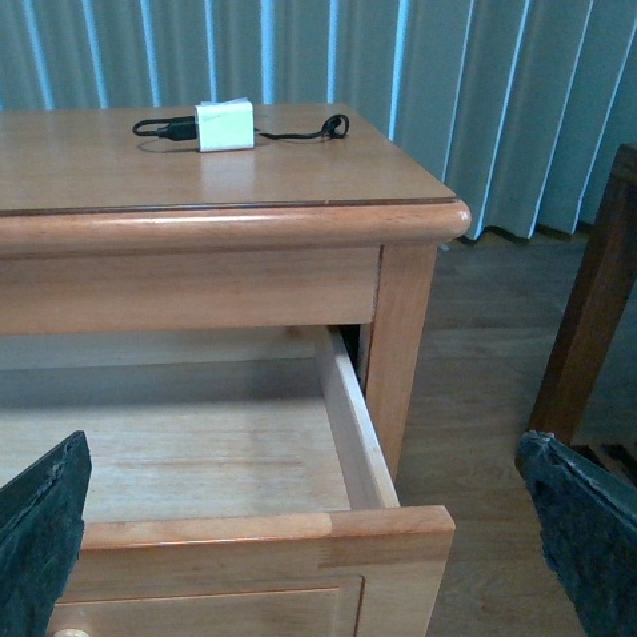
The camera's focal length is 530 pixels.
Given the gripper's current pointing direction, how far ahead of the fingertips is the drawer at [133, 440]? 253 millimeters.
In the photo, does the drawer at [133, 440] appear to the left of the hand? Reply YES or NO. YES
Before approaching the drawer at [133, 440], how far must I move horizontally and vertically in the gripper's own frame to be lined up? Left by 107 millimeters, then down by 229 millimeters.
